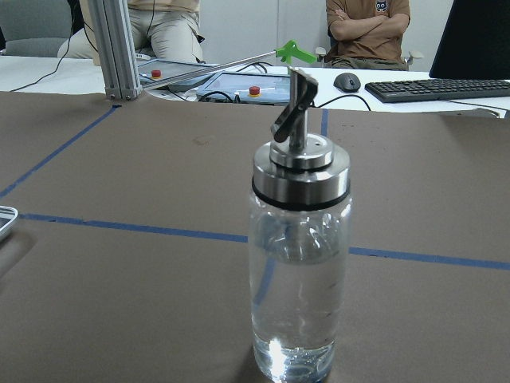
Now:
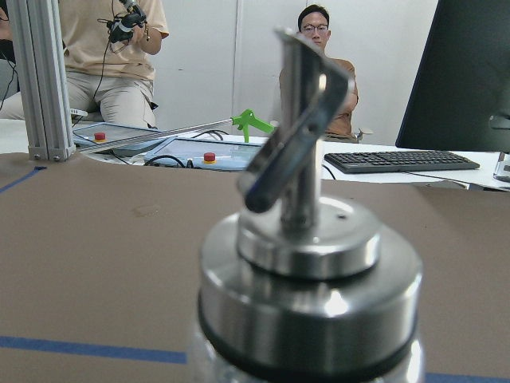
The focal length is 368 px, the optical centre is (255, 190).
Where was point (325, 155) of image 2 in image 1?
[366, 85]
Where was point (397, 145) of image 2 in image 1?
[431, 76]
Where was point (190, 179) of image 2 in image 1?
[238, 113]
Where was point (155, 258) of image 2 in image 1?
[214, 176]
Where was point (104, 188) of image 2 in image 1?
[169, 122]
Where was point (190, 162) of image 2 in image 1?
[237, 96]
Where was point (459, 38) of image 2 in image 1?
out of view
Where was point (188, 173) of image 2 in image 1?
[236, 107]
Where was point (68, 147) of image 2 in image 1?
[137, 87]
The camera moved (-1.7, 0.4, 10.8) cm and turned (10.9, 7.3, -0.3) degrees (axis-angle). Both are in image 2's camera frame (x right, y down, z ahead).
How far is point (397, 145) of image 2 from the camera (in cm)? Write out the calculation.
Match in image 1: (431, 76)
Lens distortion: small
With the camera's turn undone = (431, 76) rotated by (-10.9, -7.3, 0.3) degrees = (371, 154)
Shift in x = 371 - 397 = -26 px
Pixels from centre = 371 - 255 = 116 px
Depth = (focal length * move right - pixels from centre * move ahead) / shift = (368 * (-1.7) - 116 * 10.8) / (-26) = (-625.6 - 1252.8) / (-26) = -1878.4 / (-26) = 72.2 cm
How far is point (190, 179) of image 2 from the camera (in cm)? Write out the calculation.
Match in image 1: (238, 113)
Lens distortion: small
With the camera's turn undone = (238, 113) rotated by (-10.9, -7.3, 0.3) degrees = (191, 183)
Shift in y = 183 - 179 = 4 px, too small to triangulate
Depth by eye ≈ 58.8 cm
